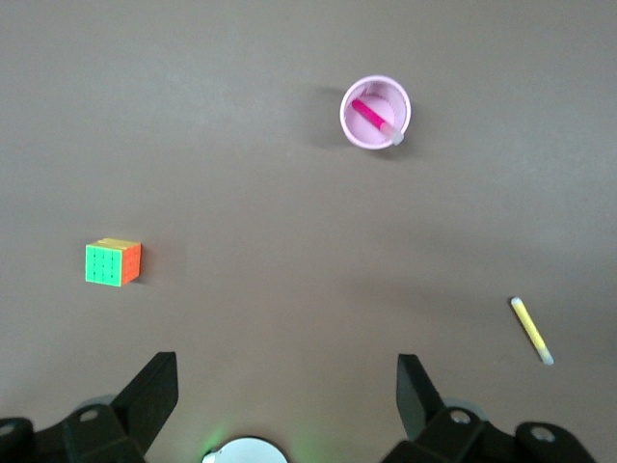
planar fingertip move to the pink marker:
88 mm to the right / 201 mm up
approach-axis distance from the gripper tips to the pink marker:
377 mm
